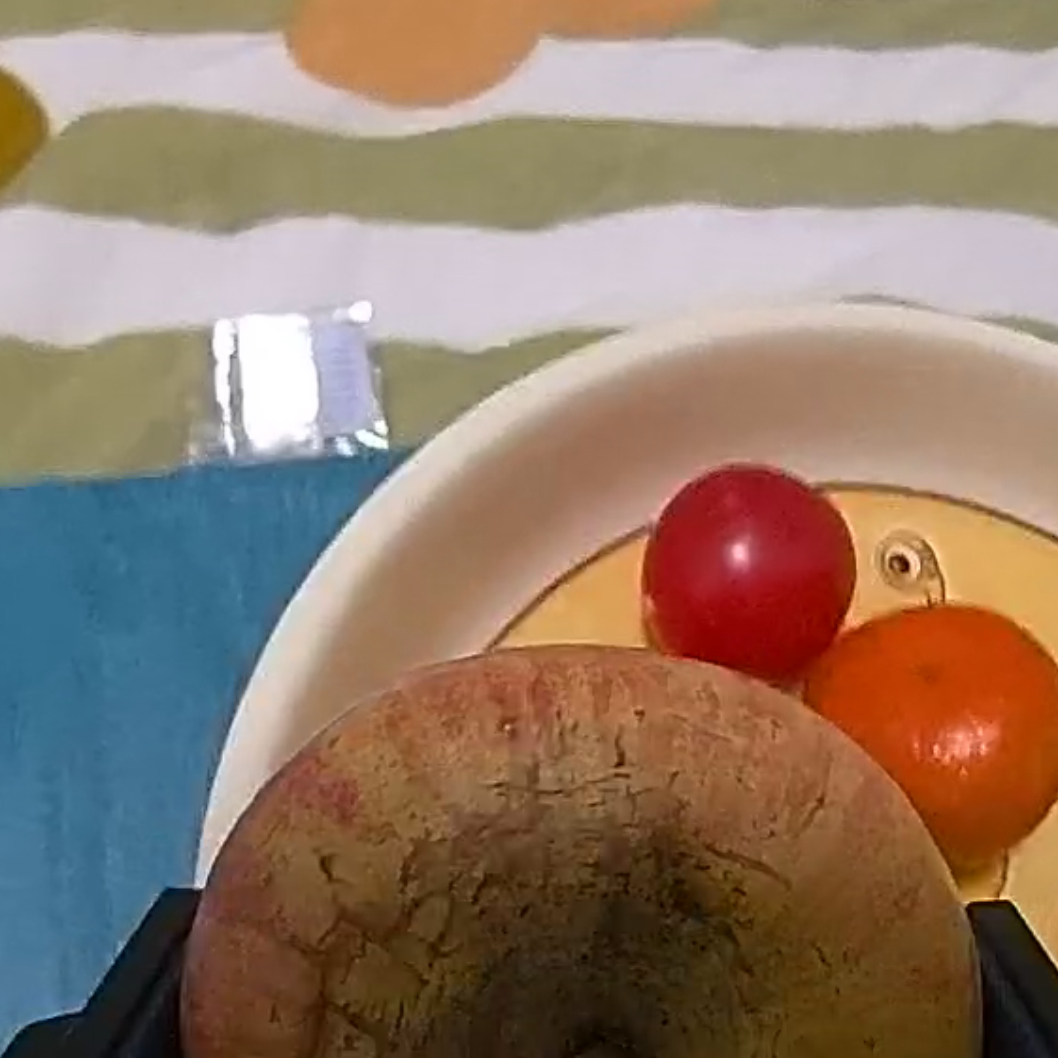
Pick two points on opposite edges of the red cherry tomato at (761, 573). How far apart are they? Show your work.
Physical size ≈ 3.1 cm
Opposite edges: (648, 540), (850, 600)
Size in the image = √((850 - 648)² + (600 - 540)²) = 211 px
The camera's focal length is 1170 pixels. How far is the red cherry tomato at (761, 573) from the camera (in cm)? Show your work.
Distance from the camera = focal length · physical size / size in the image = 1170 · 3.1 / 211 = 17.2 cm
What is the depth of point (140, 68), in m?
0.494
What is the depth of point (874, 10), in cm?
58.9
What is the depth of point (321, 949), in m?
0.080
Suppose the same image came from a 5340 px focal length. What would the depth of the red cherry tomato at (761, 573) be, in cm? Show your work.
Distance from the camera = focal length · physical size / size in the image = 5340 · 3.1 / 211 = 78.5 cm
